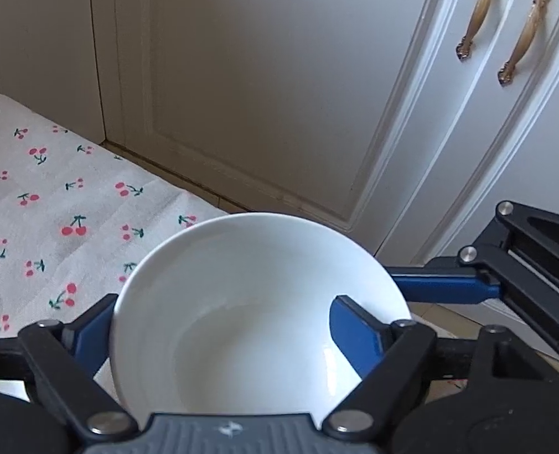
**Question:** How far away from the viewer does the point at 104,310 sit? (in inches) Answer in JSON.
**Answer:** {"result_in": 4.7}

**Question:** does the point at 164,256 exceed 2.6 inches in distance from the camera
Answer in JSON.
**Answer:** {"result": true}

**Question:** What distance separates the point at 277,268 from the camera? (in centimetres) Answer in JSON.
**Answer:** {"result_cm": 17.6}

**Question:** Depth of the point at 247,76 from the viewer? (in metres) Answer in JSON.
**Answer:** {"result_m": 0.615}

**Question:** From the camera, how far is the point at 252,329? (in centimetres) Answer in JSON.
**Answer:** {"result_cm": 16.7}

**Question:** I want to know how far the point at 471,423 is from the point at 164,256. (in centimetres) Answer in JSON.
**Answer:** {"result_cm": 11.7}

